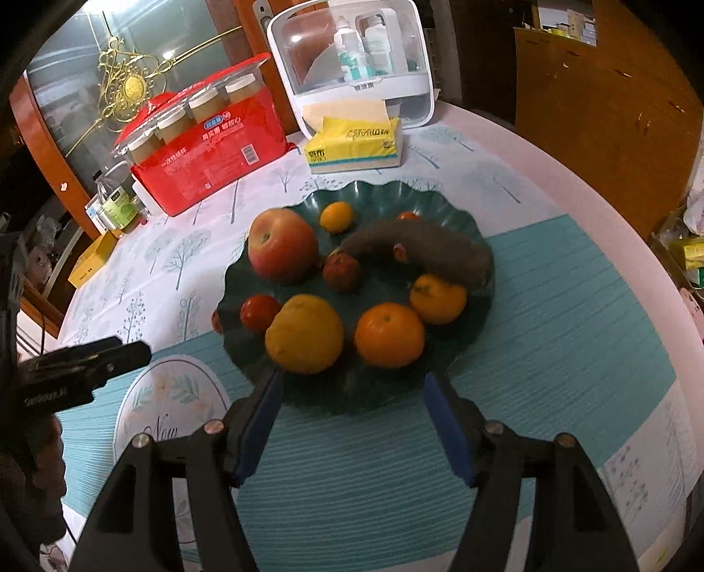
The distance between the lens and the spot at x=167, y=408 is 20.4 cm.
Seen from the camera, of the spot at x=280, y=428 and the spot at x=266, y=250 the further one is the spot at x=266, y=250.
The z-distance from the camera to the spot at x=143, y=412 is 20.6 cm.
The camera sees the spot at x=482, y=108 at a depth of 178.8 cm.
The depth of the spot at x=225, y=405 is 19.7 cm.
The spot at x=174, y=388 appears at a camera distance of 21.6 cm.
